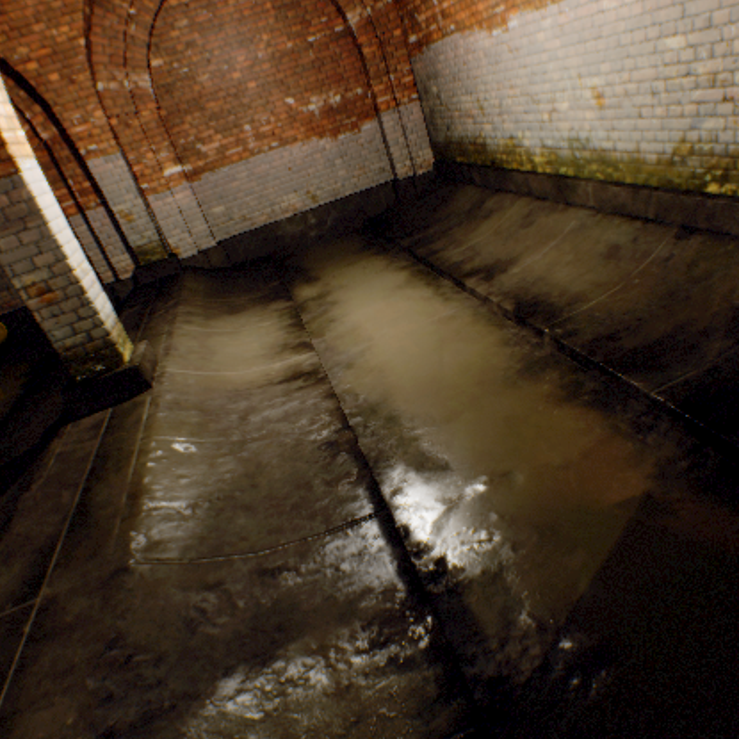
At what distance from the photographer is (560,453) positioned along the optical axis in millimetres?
3236

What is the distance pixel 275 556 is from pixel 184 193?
289 inches

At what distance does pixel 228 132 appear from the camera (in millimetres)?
8958

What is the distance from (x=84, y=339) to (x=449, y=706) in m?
3.89

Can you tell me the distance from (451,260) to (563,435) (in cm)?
349

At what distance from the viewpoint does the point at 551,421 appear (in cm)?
352

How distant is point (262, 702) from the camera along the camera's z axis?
7.30ft

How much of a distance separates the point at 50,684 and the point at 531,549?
82.0 inches

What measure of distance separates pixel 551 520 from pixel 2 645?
8.38 ft

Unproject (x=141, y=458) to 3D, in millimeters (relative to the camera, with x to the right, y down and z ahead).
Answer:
(-1448, 569, 3737)

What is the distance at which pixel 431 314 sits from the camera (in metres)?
5.60

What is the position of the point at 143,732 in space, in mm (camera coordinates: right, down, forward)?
(-790, 1279, 2073)

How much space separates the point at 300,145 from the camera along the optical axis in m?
9.26

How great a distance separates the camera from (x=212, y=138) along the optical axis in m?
8.93

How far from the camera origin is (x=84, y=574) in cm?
285

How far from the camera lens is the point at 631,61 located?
171 inches

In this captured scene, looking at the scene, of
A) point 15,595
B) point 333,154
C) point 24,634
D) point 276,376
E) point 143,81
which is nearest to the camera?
point 24,634

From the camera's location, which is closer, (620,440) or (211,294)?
(620,440)

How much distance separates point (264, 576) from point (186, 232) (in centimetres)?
723

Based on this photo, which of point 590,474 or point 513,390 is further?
point 513,390

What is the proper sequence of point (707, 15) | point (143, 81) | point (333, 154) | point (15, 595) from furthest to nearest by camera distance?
1. point (333, 154)
2. point (143, 81)
3. point (707, 15)
4. point (15, 595)

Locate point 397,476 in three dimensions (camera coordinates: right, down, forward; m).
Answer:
(0.19, 0.66, 3.53)

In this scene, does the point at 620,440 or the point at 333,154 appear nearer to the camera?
the point at 620,440
